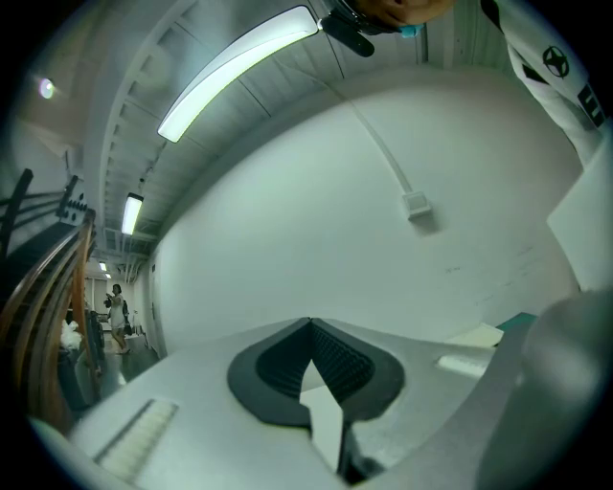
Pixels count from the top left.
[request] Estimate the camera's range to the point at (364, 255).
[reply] 520 mm
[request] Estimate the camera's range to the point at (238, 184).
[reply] 945 mm
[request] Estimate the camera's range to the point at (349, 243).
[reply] 552 mm
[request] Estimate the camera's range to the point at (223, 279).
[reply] 846 mm
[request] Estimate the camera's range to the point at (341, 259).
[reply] 555 mm
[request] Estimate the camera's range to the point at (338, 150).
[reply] 638 mm
